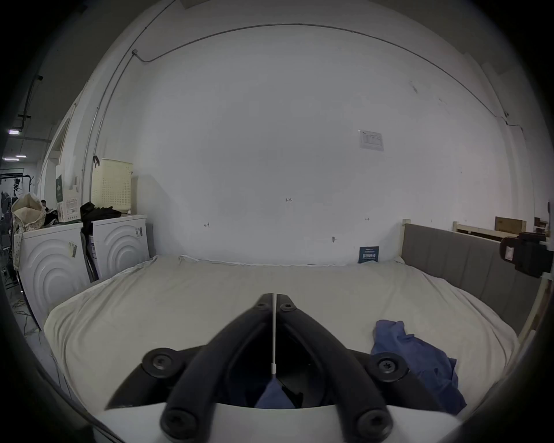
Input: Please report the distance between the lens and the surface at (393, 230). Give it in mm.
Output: Approximately 1141 mm
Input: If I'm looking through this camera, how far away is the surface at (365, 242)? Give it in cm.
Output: Approximately 117 cm
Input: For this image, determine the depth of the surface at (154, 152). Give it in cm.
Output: Approximately 123 cm
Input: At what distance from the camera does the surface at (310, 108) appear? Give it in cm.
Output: Approximately 109 cm
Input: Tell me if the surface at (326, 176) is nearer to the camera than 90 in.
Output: Yes
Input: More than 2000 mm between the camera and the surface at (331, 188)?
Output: No
